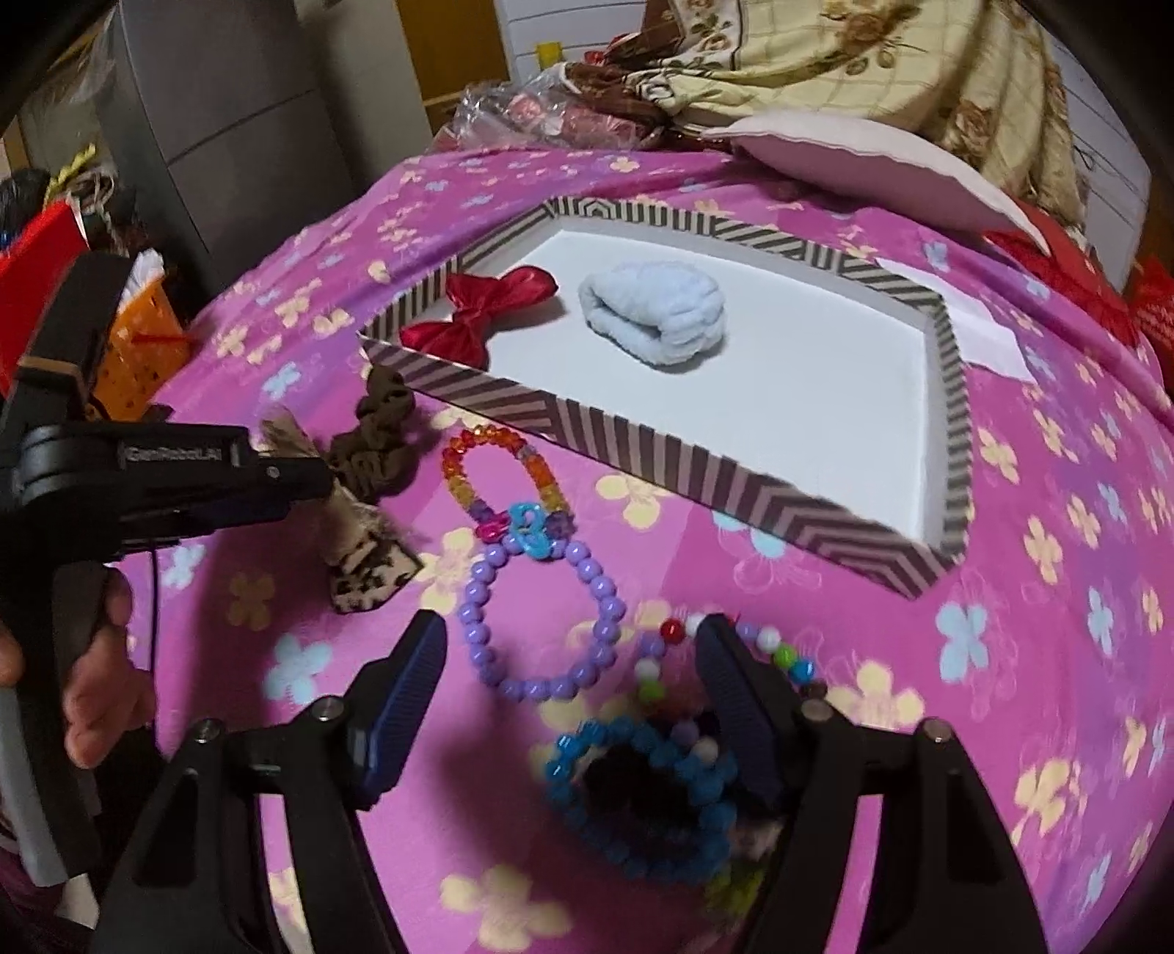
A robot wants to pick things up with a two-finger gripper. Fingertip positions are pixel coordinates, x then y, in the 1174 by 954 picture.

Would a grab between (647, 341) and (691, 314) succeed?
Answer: No

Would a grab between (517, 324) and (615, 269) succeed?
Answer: No

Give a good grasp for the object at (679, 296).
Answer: [[577, 324], [727, 317]]

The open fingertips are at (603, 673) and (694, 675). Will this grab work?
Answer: Yes

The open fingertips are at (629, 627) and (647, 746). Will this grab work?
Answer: No

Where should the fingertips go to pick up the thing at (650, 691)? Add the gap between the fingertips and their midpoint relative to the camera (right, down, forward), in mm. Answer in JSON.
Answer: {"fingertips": [[575, 674], [721, 677]], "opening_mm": 52, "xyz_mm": [29, 62, 149]}

